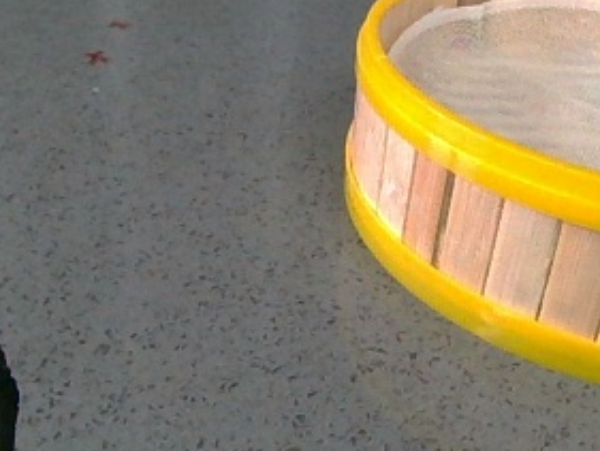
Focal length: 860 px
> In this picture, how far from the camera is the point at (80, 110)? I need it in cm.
About 38.7 cm
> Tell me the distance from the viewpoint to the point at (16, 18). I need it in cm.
About 48.3 cm
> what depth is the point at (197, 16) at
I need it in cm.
About 49.8 cm
